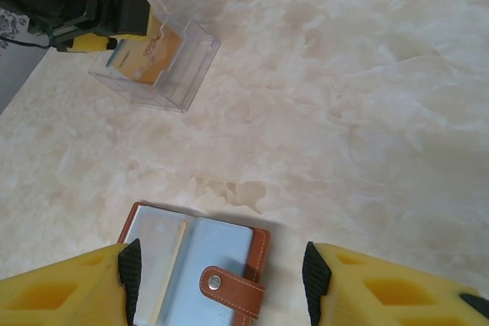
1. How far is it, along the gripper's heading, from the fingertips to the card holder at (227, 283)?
Close to 9.5 cm.
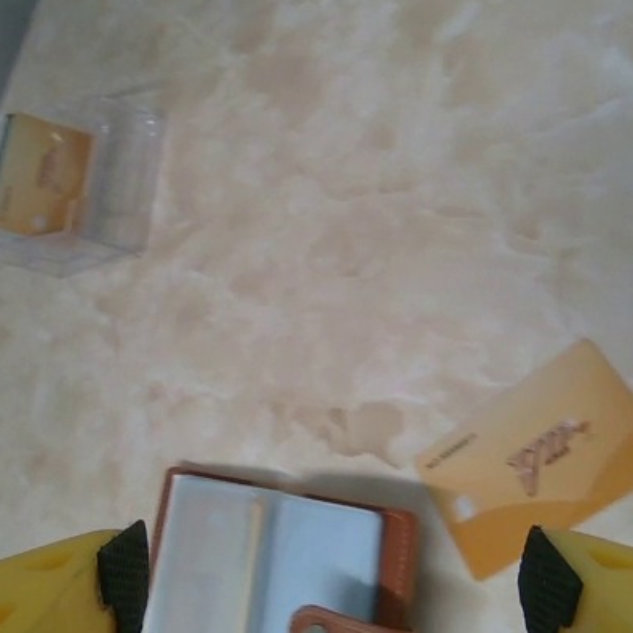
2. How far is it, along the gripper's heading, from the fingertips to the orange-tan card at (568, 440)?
Close to 11.8 cm.
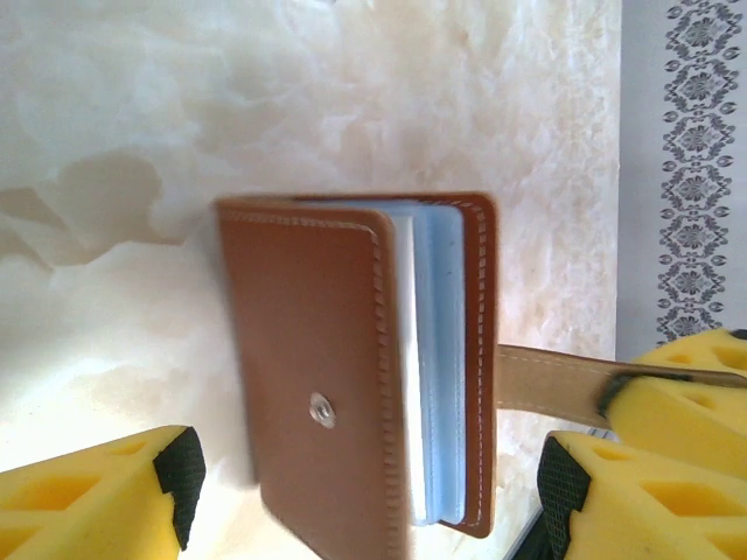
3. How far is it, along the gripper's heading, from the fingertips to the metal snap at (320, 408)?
Close to 2.5 cm.
